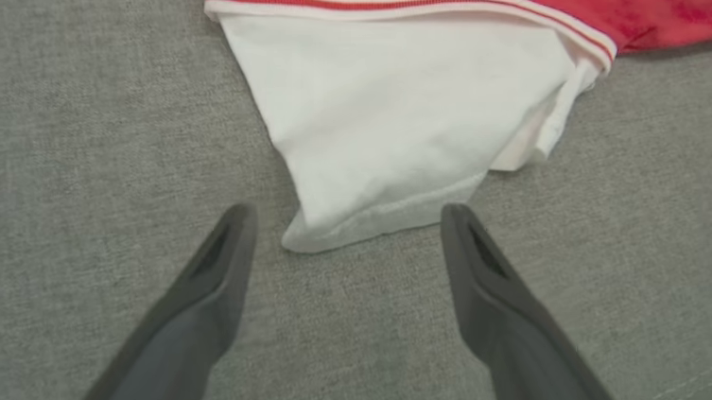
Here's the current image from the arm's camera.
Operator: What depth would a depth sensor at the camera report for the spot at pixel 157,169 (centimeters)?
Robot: 13.7 cm.
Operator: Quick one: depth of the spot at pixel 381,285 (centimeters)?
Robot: 14.5 cm.
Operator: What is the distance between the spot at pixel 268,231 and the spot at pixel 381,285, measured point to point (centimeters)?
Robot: 3.9 cm.
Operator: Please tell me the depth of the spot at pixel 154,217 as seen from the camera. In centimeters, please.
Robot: 13.2 cm.
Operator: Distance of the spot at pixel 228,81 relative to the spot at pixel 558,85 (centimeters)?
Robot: 11.4 cm.
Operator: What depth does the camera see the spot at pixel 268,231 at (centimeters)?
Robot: 14.0 cm.
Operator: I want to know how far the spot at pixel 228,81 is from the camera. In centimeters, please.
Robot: 15.3 cm.
